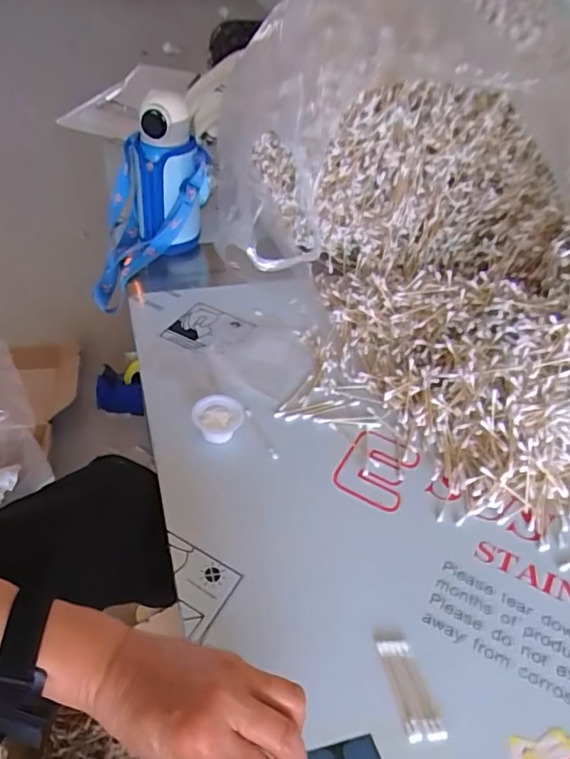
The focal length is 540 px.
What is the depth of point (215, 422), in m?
0.576
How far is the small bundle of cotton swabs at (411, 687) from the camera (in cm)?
42.3
